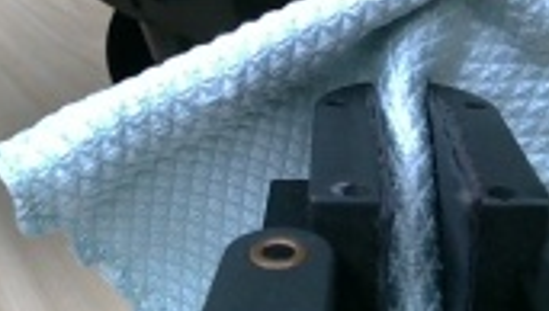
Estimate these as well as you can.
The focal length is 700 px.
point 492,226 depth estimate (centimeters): 7
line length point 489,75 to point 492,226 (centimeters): 4
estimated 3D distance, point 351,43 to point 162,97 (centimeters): 3
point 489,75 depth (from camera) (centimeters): 10
